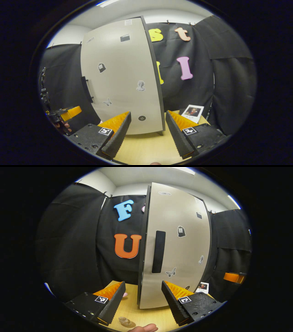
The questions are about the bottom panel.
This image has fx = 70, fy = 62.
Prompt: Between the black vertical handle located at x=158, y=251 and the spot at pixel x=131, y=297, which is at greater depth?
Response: The spot at pixel x=131, y=297

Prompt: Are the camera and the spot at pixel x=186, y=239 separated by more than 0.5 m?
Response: No

